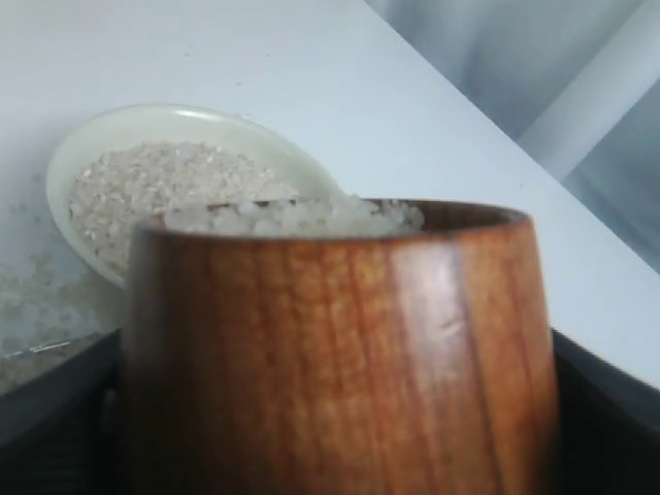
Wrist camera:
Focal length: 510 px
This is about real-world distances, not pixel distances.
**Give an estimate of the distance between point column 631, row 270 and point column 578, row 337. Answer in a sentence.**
The distance is about 13.8 cm.

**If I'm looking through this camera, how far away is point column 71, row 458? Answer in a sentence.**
It's roughly 7.7 cm from the lens.

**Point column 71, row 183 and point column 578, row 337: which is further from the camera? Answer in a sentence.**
Point column 578, row 337 is farther.

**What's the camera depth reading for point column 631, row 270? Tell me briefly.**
About 43.0 cm.

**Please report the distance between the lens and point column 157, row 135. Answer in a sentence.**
The camera is 23.9 cm from point column 157, row 135.

